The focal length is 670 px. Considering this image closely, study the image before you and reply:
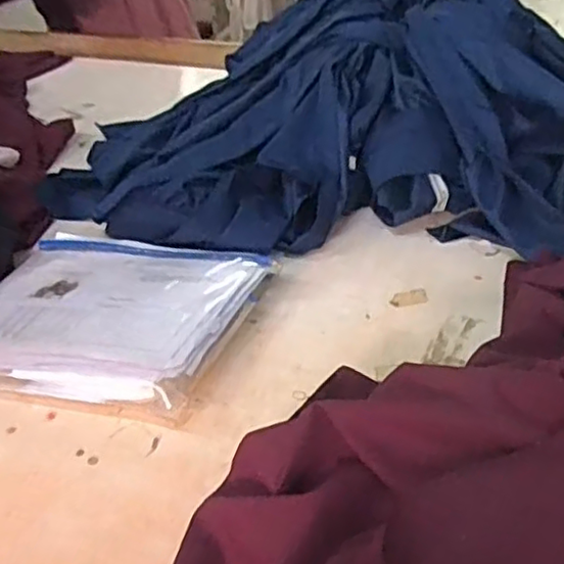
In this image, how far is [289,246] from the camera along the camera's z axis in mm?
793

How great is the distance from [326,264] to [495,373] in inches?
15.33

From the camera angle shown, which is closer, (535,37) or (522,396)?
(522,396)

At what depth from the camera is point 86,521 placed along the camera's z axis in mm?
516

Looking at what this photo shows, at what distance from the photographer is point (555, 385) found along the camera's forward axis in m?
0.407

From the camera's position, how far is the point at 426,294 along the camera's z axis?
720 mm

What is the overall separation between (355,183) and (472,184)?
14.8cm

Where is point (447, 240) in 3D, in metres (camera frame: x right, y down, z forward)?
(0.201, -0.046, 0.804)

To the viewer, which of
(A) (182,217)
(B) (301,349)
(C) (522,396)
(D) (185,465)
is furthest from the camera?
(A) (182,217)

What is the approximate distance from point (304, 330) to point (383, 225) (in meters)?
0.222

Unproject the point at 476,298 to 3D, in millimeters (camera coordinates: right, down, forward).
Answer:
(210, 20, 702)

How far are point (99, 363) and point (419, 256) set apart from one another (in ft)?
1.245

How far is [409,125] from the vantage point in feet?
2.739

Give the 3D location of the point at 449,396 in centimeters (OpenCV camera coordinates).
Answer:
(11.0, 7.6, 42.2)

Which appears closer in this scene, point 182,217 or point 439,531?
point 439,531

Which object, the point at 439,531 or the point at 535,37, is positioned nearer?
the point at 439,531

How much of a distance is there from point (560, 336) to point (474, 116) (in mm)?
353

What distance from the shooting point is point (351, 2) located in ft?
3.115

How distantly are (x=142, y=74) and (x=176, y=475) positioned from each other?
1.047 m

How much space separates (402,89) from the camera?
0.844m

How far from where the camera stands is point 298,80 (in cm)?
92.1

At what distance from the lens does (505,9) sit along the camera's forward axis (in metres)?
0.867

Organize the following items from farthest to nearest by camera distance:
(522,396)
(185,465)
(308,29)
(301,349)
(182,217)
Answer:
(308,29)
(182,217)
(301,349)
(185,465)
(522,396)
